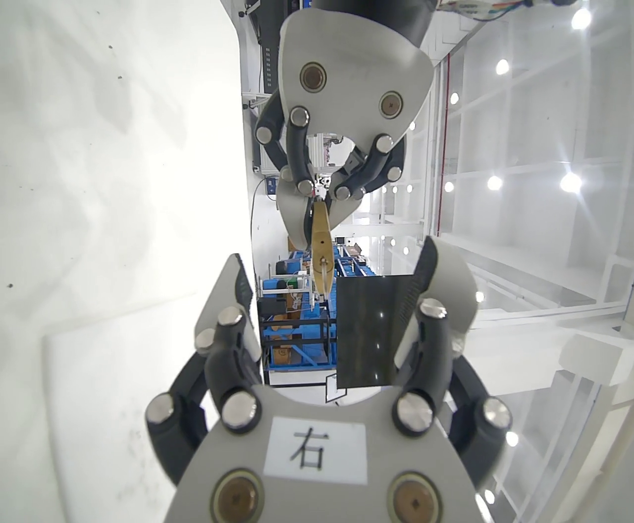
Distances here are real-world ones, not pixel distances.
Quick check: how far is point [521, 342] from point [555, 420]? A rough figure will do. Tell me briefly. Just about 294 centimeters.
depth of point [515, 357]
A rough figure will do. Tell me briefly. Approximately 330 centimeters.
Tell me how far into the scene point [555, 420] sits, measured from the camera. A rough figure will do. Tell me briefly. Depth: 421 centimeters.
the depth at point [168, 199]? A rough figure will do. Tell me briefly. Maybe 26 centimeters.
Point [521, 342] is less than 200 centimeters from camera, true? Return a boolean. False
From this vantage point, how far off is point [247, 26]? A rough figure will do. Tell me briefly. Roughly 275 centimeters.
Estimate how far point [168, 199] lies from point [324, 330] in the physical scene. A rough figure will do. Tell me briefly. Just about 300 centimeters.
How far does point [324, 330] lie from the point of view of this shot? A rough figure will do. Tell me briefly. It's 303 centimeters away.
